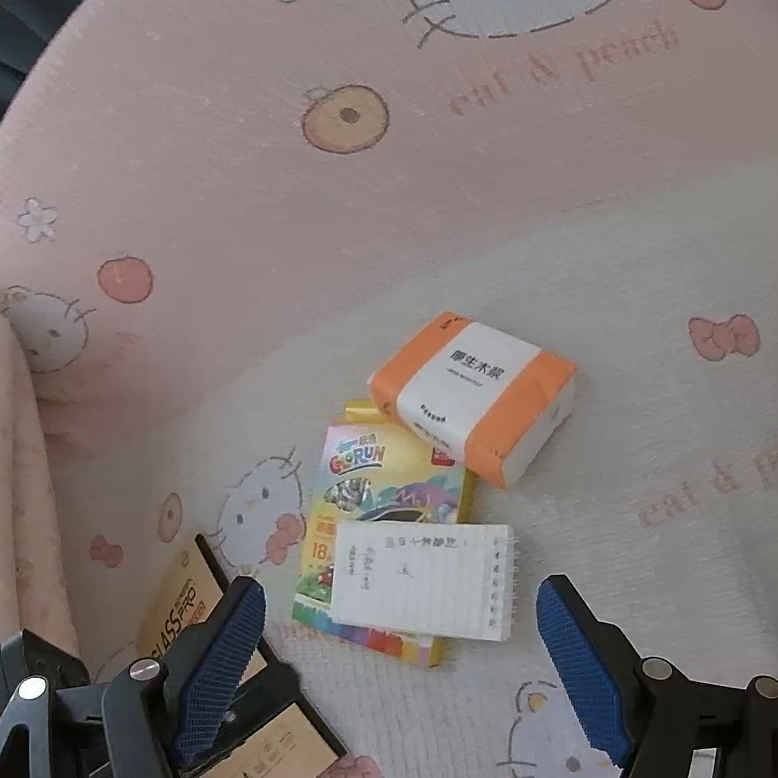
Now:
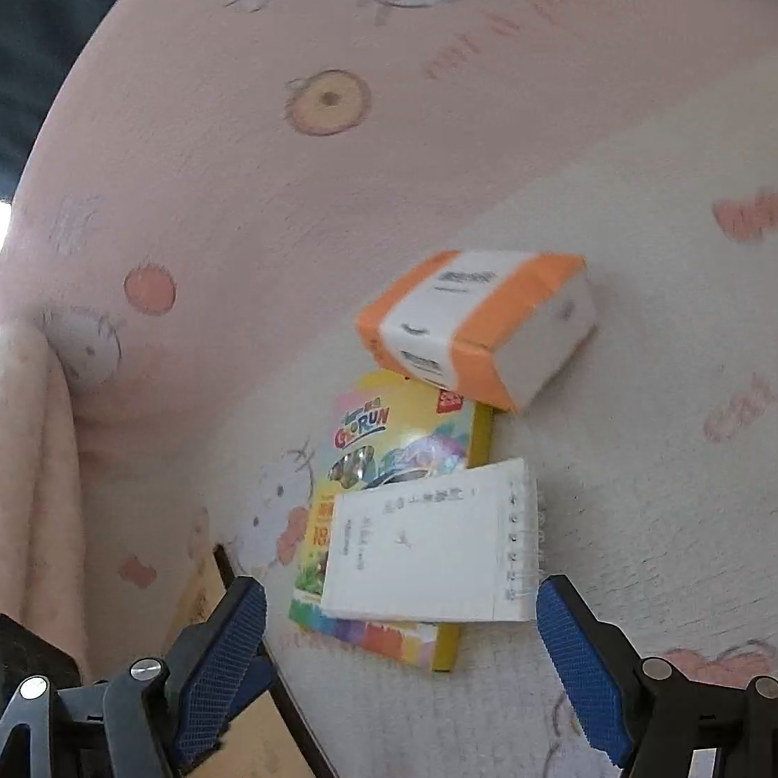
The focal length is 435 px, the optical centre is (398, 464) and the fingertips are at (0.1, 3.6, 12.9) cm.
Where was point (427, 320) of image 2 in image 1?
[444, 408]
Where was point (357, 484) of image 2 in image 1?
[355, 511]
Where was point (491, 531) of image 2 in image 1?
[479, 576]
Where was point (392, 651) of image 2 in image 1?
[393, 651]
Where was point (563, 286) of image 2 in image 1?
[557, 394]
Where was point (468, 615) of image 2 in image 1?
[459, 633]
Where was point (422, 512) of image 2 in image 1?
[422, 551]
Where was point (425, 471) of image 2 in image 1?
[419, 512]
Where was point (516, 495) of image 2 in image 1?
[500, 552]
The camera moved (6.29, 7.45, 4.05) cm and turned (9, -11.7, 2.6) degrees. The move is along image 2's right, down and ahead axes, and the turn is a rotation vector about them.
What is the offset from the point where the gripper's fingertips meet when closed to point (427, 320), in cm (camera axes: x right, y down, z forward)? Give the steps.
Match in image 1: (444, 408)
Lens distortion: small
Without the rotation = (444, 408) rotated by (-9, 11.7, -2.6) degrees = (535, 472)
Shift in y = 472 - 320 = 152 px
Pixels from centre = 472 - 464 = 8 px
Depth = (focal length · move down - pixels from centre · move ahead) / shift = (435 · 7.45 - 8 · 4.05) / 152 = (3240.75 - 32.4) / 152 = 3208.35 / 152 = 21.1 cm
Right of the camera ≈ 1.4 cm
Down from the camera ≈ -7.3 cm
Offset = (right, down, depth) - fingertips = (1.4, -7.3, 21.1) - (0.1, 3.6, 12.9) = (1.3, -10.9, 8.2) cm
Between the fingers? no
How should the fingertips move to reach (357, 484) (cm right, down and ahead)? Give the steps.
Match in image 1: (355, 511)
Lens distortion: small
Without the rotation = (355, 511) rotated by (-9, 11.7, -2.6) degrees = (448, 582)
Shift in y = 582 - 484 = 98 px
Pixels from centre = 582 - 464 = 118 px
Depth = (focal length · move down - pixels from centre · move ahead) / shift = (435 · 7.45 - 118 · 4.05) / 98 = (3240.75 - 477.9) / 98 = 2762.85 / 98 = 28.2 cm
Right of the camera = (x - centre x) · depth / focal length = (357 - 398) · 28.2 / 435 = -2.7 cm
Down from the camera = (y - centre y) · depth / focal length = (484 - 464) · 28.2 / 435 = 1.3 cm
Offset = (right, down, depth) - fingertips = (-2.7, 1.3, 28.2) - (0.1, 3.6, 12.9) = (-2.8, -2.3, 15.3) cm
Between the fingers? no
